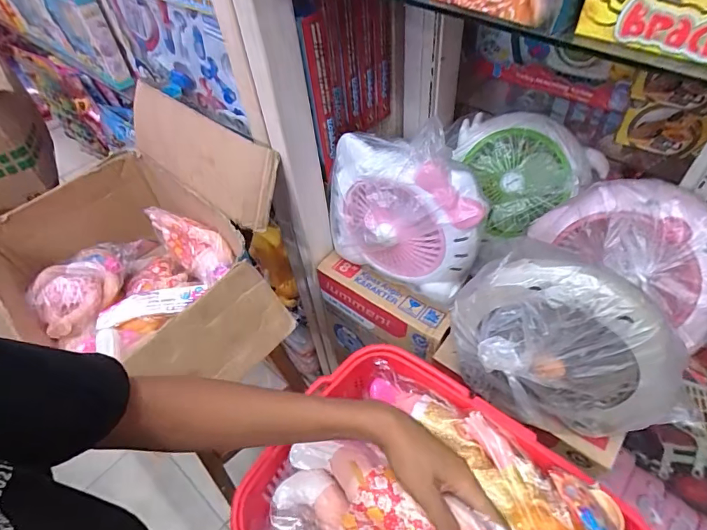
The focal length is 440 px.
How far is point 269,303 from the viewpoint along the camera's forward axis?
0.696 meters

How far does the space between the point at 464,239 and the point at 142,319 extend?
52.5 cm

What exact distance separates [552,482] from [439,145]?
0.420 meters

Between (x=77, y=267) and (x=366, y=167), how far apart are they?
58.3cm

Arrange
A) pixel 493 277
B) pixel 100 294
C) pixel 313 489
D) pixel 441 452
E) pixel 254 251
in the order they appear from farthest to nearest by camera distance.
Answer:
pixel 254 251, pixel 100 294, pixel 493 277, pixel 313 489, pixel 441 452

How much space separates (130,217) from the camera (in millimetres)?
887

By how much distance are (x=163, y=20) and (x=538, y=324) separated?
77.2 cm

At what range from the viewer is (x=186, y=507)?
1238mm

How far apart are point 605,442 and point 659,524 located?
1.945ft

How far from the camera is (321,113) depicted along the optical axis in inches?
25.85

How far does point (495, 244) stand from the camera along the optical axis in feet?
2.070

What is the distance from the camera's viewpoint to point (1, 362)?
28.5 centimetres

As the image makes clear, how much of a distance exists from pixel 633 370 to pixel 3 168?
1.457 meters

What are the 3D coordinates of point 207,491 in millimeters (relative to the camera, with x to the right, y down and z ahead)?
(-416, 644, 1272)

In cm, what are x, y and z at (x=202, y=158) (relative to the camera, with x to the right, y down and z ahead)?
(-25.6, -18.2, 74.3)

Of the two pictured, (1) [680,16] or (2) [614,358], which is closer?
(1) [680,16]

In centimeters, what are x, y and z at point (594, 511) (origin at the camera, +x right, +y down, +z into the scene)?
(25.8, 26.3, 46.5)

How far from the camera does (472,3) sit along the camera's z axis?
0.334 metres

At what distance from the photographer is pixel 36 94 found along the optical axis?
162.9 cm

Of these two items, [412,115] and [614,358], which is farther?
[412,115]

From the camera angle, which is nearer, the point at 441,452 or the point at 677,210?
the point at 441,452

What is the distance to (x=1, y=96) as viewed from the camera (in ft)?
3.687

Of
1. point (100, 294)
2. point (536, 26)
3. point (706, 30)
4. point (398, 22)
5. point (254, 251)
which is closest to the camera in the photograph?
point (706, 30)
